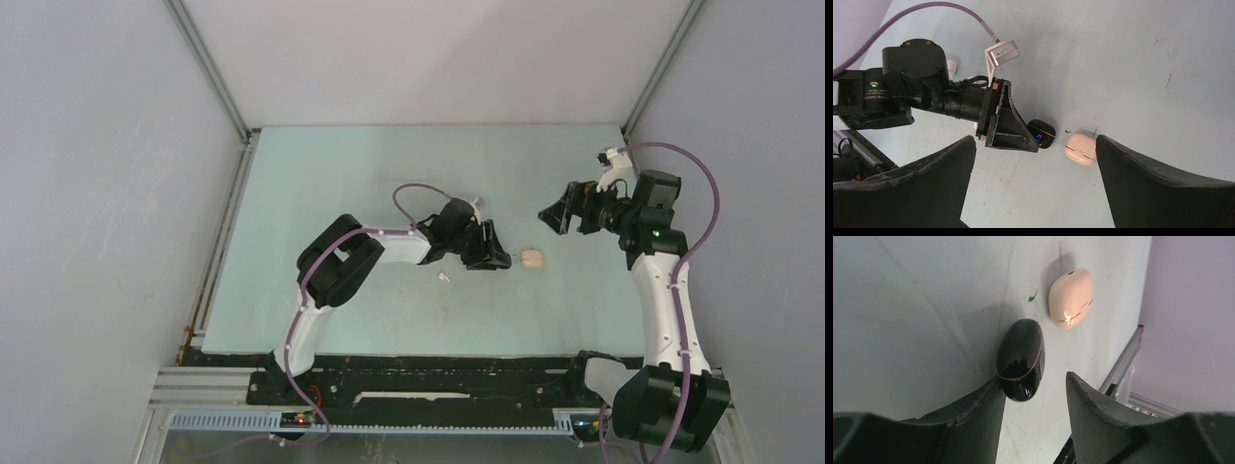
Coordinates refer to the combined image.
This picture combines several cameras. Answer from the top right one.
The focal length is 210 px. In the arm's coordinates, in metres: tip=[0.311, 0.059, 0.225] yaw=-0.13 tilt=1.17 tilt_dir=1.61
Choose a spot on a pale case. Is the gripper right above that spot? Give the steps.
Pale case: at (1080, 148)
Where the gripper would land: (1082, 154)
Offset right in the image ≈ -0.002 m
Offset up in the image ≈ 0.010 m
Image right, in the arm's axes = (cos(yaw), sin(yaw)) = (cos(-0.13), sin(-0.13)) = (0.992, -0.130)
Image up, in the arm's axes = (-sin(yaw), cos(yaw)) = (0.130, 0.992)
Move = offset right × image right + offset up × image up = -0.002 × (0.992, -0.130) + 0.010 × (0.130, 0.992) = (-0.001, 0.010) m
Target = tip + move = (0.311, 0.059) + (-0.001, 0.010) = (0.310, 0.069) m
Distance to move = √((-0.001)² + 0.010²) = 0.010 m
Lined up (within 0.02 m)? 0.010 < 0.02, so yes
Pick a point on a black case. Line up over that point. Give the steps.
Black case: at (1042, 133)
Where the gripper would land: (1082, 154)
Offset right in the image ≈ -0.066 m
Offset up in the image ≈ 0.038 m
Image right, in the arm's axes = (cos(yaw), sin(yaw)) = (cos(-0.13), sin(-0.13)) = (0.992, -0.130)
Image up, in the arm's axes = (-sin(yaw), cos(yaw)) = (0.130, 0.992)
Move = offset right × image right + offset up × image up = -0.066 × (0.992, -0.130) + 0.038 × (0.130, 0.992) = (-0.061, 0.046) m
Target = tip + move = (0.311, 0.059) + (-0.061, 0.046) = (0.250, 0.105) m
Distance to move = √((-0.061)² + 0.046²) = 0.076 m
Lined up before the move (within 0.02 m)? 0.076 ≥ 0.02, so no
